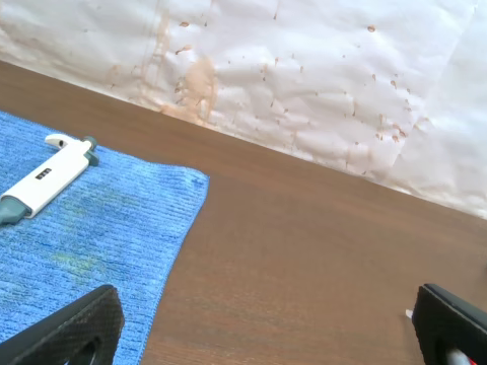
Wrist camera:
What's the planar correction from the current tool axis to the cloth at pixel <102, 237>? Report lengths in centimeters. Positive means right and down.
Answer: -16.1, 11.0
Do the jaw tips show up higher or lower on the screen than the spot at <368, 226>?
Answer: lower
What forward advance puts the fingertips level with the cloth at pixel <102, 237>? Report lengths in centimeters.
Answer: 17.4
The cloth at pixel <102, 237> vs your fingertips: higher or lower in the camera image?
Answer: higher
